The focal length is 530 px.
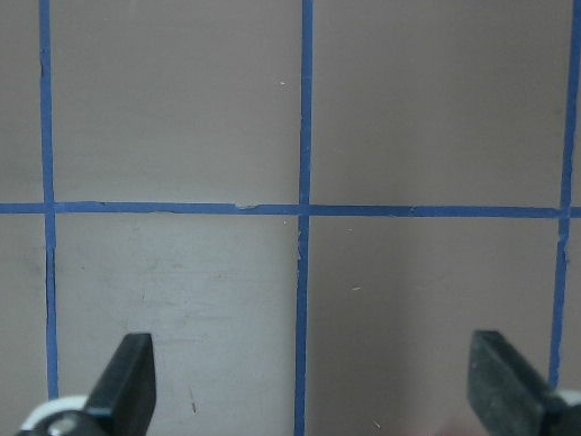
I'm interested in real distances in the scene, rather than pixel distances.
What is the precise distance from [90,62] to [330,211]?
0.854ft

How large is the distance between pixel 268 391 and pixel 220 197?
0.19 meters

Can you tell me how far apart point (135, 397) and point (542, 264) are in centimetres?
46.0

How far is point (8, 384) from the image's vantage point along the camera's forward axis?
50.3 cm

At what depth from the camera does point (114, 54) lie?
1.559 feet

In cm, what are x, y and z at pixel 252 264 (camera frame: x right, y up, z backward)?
(-3.6, -4.4, -49.4)

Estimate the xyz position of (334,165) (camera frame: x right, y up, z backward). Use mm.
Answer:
(40, 48, -486)

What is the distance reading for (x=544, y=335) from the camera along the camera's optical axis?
50.2 cm

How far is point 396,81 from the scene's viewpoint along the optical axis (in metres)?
0.48

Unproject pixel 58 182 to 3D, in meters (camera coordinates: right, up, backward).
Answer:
(-0.217, 0.033, -0.485)

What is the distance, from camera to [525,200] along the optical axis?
491mm

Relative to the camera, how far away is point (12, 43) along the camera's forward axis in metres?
0.47

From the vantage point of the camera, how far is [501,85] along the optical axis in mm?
481

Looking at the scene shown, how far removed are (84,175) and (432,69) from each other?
0.33 metres

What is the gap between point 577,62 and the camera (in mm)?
480

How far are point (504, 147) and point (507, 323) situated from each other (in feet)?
0.54

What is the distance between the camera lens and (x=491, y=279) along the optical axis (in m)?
0.50

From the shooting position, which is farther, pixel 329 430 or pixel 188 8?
pixel 329 430

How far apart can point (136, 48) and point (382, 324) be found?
0.34m

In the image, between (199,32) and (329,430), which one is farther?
(329,430)
